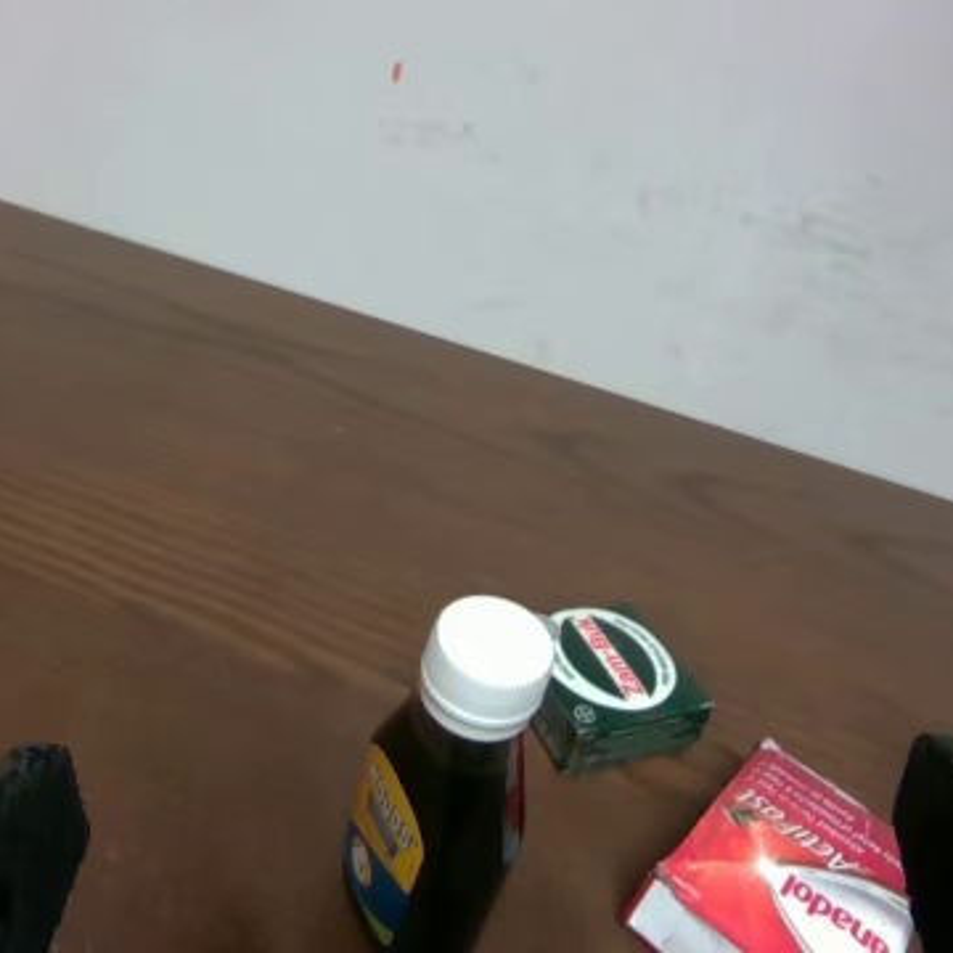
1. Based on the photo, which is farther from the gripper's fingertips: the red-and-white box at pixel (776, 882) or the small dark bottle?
The red-and-white box.
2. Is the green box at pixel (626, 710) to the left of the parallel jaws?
No.
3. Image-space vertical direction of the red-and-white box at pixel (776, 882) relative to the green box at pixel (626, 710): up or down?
Down.
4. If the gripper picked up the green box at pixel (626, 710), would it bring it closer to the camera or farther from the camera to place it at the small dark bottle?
Closer.
